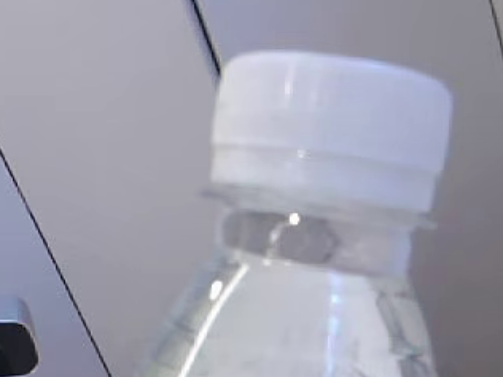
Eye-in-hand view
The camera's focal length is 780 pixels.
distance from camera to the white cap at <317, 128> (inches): 3.8
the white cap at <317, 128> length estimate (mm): 31
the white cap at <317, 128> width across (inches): 0.7
